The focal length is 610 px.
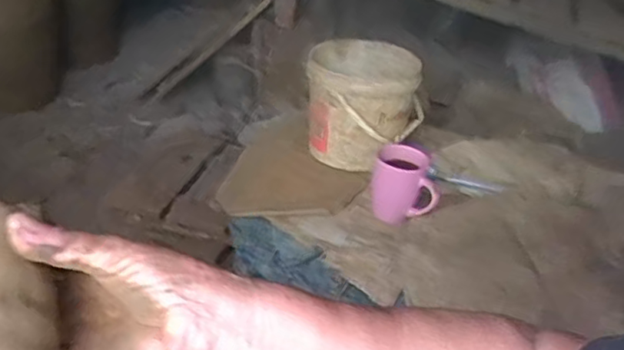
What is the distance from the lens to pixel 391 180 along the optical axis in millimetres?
898

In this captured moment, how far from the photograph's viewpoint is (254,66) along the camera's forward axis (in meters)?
2.112

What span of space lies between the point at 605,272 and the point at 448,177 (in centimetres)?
28.2

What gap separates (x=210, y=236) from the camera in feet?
4.656

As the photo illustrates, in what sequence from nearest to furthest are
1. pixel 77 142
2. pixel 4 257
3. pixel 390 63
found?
pixel 4 257 → pixel 390 63 → pixel 77 142

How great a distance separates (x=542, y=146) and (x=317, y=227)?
0.459m

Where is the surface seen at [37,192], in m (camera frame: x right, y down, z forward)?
(-0.776, 0.049, 1.724)

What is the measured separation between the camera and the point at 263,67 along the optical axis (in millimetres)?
2105

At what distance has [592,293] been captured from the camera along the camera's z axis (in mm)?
827

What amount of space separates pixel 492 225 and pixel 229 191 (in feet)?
1.463

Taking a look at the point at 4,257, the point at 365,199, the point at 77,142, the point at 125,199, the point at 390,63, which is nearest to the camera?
the point at 4,257

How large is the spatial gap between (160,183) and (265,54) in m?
0.715

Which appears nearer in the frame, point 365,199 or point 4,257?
point 4,257

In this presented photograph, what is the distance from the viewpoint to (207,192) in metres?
1.570

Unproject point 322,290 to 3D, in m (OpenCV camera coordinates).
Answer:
(0.016, 0.178, 0.939)

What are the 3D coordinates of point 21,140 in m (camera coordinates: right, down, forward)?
(-0.989, -0.116, 2.077)

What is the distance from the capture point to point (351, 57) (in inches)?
44.76

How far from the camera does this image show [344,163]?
3.459 ft

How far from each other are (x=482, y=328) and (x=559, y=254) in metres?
0.584

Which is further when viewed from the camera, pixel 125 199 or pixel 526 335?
pixel 125 199

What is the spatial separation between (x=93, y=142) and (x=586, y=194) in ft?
5.180

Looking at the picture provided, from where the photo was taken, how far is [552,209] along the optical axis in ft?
3.066

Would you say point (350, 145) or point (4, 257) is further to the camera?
point (350, 145)
